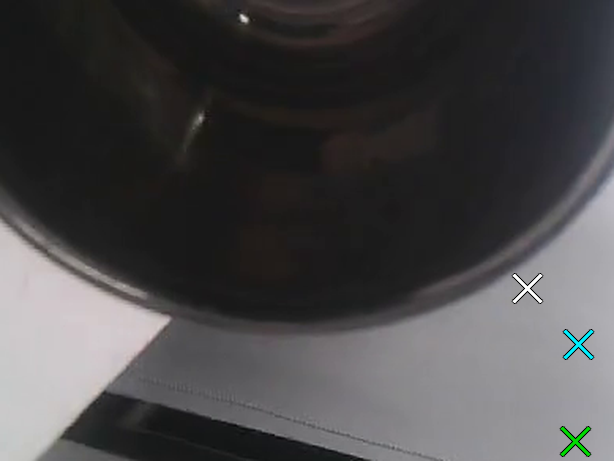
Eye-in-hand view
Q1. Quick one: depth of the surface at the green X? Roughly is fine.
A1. 87 cm

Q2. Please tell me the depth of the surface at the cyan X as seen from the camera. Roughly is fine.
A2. 94 cm

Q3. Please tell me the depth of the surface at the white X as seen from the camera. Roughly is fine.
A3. 100 cm

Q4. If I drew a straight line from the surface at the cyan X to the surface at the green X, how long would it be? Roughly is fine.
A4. 13 cm

